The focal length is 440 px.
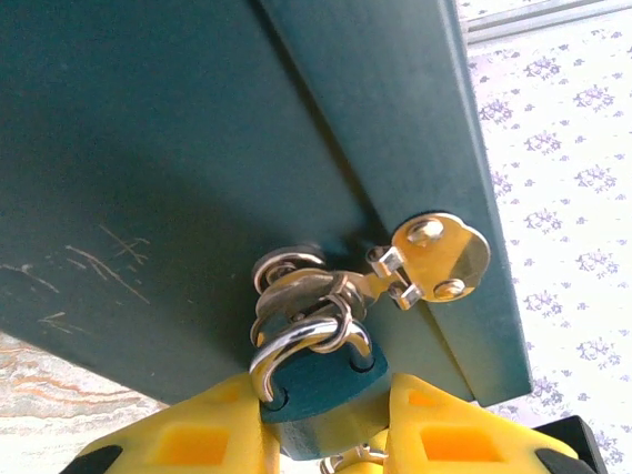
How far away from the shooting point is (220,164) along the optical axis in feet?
0.198

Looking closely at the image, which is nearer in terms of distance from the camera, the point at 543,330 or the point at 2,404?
the point at 2,404

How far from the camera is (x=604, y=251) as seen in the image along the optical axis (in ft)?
1.863

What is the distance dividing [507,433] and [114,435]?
0.060 meters

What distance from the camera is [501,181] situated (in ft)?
2.131

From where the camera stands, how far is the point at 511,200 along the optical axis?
638 mm

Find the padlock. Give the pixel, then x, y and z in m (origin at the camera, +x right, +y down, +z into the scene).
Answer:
(325, 386), at (0.002, 0.027, 0.079)

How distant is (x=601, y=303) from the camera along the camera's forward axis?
1.838ft

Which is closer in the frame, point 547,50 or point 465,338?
point 465,338

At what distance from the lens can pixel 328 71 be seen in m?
0.051

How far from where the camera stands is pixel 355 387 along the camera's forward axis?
7.8cm

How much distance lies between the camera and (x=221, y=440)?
6.8 centimetres

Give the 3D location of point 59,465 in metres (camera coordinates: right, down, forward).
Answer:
(-0.077, 0.069, 0.129)

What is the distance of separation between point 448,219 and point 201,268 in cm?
4.2

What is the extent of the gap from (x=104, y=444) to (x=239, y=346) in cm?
3.6

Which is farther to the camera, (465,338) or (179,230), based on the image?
(465,338)

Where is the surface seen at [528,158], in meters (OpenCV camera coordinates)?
(0.312, -0.116, 0.636)

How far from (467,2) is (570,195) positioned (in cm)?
32.1
